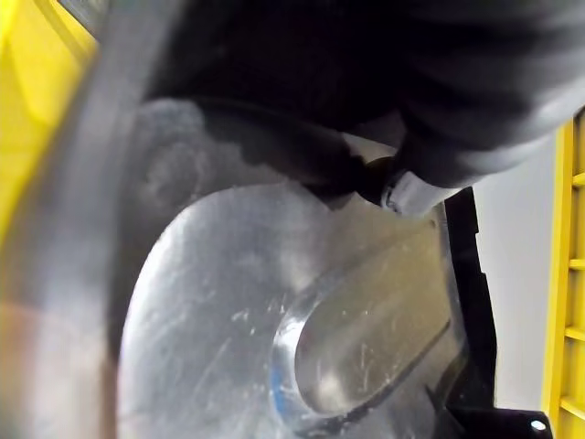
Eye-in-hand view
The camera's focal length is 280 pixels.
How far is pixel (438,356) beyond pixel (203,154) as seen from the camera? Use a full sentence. The additional distance from the camera to pixel (438,356), beyond pixel (203,154), is 2.7 inches.
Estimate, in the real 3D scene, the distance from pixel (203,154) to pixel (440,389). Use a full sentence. A straight line from pixel (203,154) to pixel (440,389) would be 6.4 inches long.
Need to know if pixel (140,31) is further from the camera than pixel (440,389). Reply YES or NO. NO.
